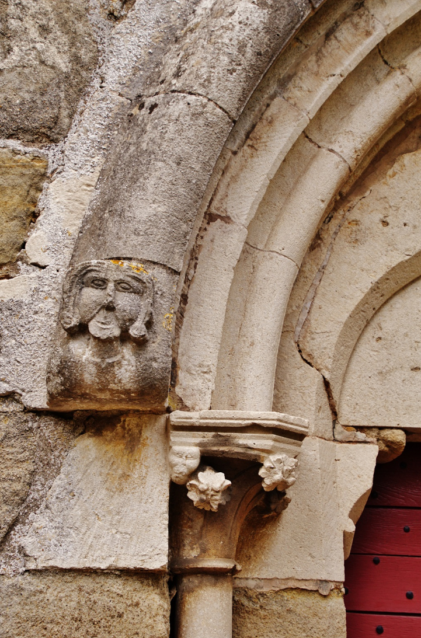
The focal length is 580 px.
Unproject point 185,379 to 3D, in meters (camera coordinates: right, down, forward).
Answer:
(-0.07, 0.17, 1.60)

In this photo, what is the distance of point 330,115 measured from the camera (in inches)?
76.1

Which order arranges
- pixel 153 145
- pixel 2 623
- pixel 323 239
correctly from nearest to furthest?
pixel 2 623, pixel 153 145, pixel 323 239

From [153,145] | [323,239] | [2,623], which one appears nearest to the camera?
[2,623]

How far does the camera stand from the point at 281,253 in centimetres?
181

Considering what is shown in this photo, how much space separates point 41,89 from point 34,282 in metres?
0.64

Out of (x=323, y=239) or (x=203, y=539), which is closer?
(x=203, y=539)

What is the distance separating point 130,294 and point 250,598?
92 centimetres

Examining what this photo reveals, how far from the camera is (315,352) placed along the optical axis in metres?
1.90

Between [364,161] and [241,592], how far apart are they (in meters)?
1.45

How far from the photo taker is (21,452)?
1.51 m

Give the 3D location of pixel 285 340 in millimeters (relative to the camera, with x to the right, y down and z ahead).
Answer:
(246, 69, 1908)

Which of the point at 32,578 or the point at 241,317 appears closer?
the point at 32,578

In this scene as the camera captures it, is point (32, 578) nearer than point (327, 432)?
Yes

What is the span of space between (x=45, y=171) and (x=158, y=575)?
3.91ft

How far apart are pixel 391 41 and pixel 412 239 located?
26.2 inches

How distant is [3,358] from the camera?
61.8 inches

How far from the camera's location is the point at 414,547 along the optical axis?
1982 millimetres

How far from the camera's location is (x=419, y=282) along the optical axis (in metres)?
2.06

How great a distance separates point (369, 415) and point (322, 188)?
2.49 ft

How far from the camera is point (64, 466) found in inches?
59.5

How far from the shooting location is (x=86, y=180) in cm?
175

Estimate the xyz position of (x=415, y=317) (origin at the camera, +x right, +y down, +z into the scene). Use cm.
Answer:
(71, -1, 202)
